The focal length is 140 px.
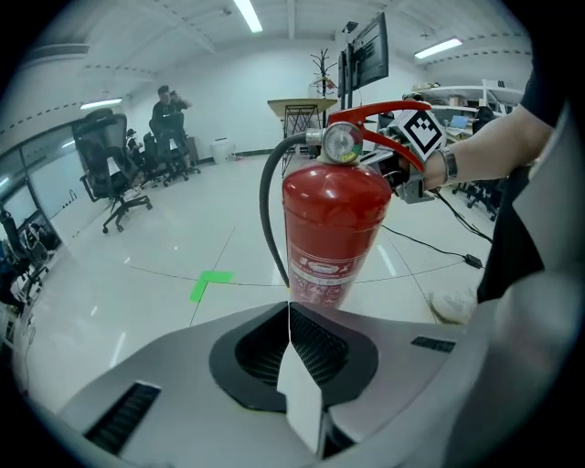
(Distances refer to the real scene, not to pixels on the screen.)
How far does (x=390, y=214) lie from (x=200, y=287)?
1095 mm

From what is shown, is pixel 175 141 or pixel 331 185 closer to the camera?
pixel 331 185

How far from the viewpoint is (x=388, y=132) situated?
0.172 meters

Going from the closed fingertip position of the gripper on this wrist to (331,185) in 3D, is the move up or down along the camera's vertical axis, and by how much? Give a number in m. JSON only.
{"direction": "up", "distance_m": 0.091}

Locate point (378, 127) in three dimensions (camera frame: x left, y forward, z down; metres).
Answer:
(-2.092, 2.401, -2.330)

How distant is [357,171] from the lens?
11.7 cm

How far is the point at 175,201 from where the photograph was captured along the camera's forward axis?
1159 millimetres

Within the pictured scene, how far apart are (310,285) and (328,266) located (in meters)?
0.054

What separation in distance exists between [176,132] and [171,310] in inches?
94.46

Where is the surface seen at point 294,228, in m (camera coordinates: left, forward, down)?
(-0.007, 0.151, 0.001)

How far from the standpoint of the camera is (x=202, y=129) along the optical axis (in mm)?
2649

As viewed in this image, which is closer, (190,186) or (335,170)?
(335,170)

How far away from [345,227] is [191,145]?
4.195 metres

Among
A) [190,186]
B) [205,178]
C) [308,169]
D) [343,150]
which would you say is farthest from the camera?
[205,178]

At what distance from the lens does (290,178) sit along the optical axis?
0.141 meters

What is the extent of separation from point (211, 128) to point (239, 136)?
755 mm

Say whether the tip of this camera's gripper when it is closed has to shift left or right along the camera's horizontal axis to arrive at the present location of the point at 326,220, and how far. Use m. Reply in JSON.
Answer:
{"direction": "right", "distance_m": 0.027}

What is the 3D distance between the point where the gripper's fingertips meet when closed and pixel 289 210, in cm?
8.1

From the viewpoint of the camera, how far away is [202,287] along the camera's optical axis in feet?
1.467

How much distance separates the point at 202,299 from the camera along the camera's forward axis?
40.9 cm

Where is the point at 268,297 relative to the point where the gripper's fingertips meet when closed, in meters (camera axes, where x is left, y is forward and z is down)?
(0.073, 0.312, 0.175)

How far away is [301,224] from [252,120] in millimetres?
3597

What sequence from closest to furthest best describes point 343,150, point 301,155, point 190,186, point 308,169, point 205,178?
1. point 343,150
2. point 308,169
3. point 190,186
4. point 205,178
5. point 301,155

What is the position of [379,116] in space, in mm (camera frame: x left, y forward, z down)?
(-2095, 2267, -2562)

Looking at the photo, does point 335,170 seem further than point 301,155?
No

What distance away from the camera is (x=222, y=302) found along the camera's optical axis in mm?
406

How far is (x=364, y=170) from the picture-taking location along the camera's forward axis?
0.394 feet
